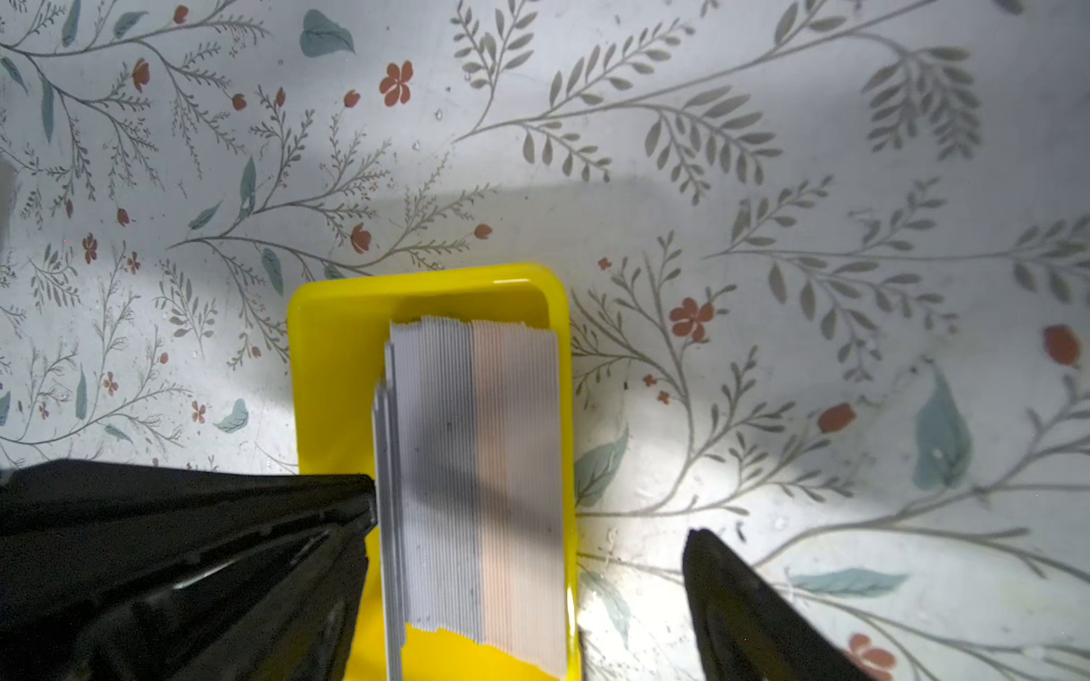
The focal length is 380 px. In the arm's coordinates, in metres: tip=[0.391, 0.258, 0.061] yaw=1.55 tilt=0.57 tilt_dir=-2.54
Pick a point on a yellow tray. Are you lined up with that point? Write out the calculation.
Yellow tray: pixel (327, 353)
Going straight down, the gripper lands at: (528, 540)
Gap right in the image ≈ -0.074 m
Gap up in the image ≈ 0.043 m
Image right, in the arm's axes = (cos(yaw), sin(yaw)) = (cos(1.55), sin(1.55)) = (0.021, 1.000)
Image up, in the arm's axes = (-sin(yaw), cos(yaw)) = (-1.000, 0.021)
Move = gap right × image right + gap up × image up = -0.074 × (0.021, 1.000) + 0.043 × (-1.000, 0.021) = (-0.045, -0.073) m
Target = tip + move = (0.391, 0.258) + (-0.045, -0.073) = (0.346, 0.185) m
Distance to move = √((-0.045)² + (-0.073)²) = 0.086 m
Lined up (within 0.02 m)? 0.086 ≥ 0.02, so no
